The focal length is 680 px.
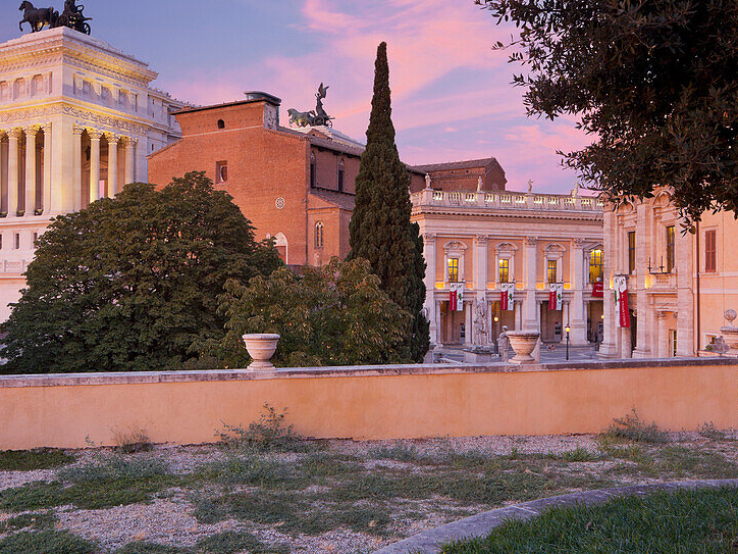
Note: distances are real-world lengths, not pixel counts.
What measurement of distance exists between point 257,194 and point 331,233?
8.13 m

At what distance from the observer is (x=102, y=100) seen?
7779 centimetres

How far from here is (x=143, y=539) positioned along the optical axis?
20.3 ft

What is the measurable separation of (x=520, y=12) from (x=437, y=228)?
5001 centimetres

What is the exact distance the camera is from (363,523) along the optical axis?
666 cm

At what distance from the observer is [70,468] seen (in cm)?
897

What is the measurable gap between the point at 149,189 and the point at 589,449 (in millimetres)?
18052

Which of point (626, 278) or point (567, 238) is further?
point (567, 238)

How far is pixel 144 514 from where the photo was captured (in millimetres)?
6990

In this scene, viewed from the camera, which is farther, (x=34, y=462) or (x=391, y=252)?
(x=391, y=252)

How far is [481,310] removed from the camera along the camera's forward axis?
56588 millimetres

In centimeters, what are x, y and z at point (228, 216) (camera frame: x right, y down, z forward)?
(-487, -206, 2354)

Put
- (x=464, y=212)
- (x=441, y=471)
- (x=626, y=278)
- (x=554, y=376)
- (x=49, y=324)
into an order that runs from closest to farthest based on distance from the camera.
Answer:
(x=441, y=471), (x=554, y=376), (x=49, y=324), (x=626, y=278), (x=464, y=212)

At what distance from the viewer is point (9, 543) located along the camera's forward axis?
5.98 meters

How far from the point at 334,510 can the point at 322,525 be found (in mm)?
561

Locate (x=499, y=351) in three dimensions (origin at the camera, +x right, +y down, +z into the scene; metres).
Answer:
(8.83, 5.07, 45.84)

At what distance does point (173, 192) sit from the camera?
23454 mm

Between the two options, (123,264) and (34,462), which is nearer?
(34,462)

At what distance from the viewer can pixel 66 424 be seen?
406 inches

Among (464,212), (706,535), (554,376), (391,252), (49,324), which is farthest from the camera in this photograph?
(464,212)

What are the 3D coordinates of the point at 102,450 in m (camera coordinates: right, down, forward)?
(-4.14, 2.69, 10.25)

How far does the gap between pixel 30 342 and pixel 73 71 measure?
203ft

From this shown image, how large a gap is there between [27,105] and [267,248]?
61.0 metres
